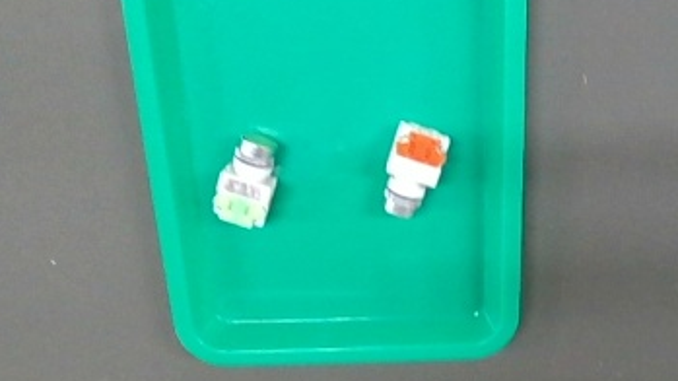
**Can you estimate how long the green button @ (247, 181) is? Tell me briefly.**
close to 0.066 m

**Can I get the width of the green button @ (247, 181)? Tell me briefly.**
That'd be about 0.041 m.

**Depth reading at the green tray @ (337, 37)? Tell me briefly.**
I'd say 0.525 m.

**Could you estimate how far the green button @ (247, 181) is from the camera? Tell me briefly.**
Close to 0.537 m.

